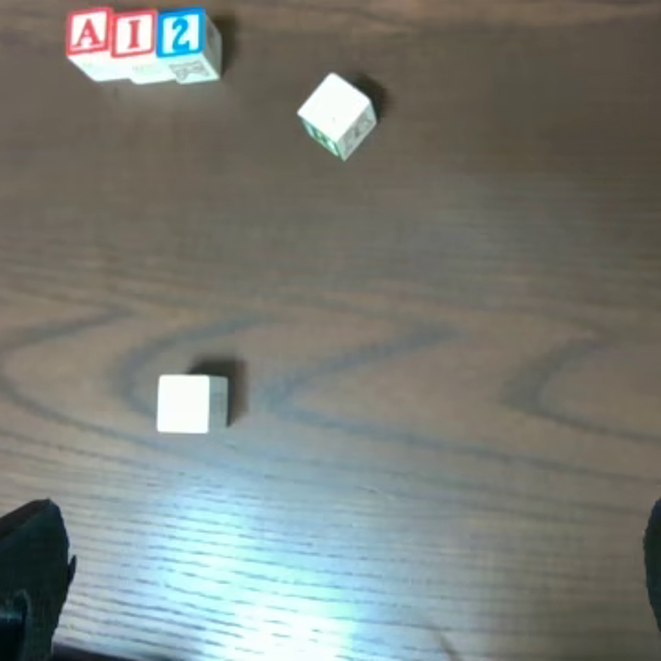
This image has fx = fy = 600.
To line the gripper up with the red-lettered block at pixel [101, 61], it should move 15.2 centimetres left and 6.9 centimetres up.
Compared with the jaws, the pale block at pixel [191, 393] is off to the left.
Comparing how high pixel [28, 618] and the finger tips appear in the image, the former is lower.
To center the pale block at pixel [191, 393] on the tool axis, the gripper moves 8.4 centimetres left and 9.3 centimetres down.
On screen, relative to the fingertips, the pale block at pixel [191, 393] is higher.
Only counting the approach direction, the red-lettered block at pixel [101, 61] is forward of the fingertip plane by 32.3 centimetres.
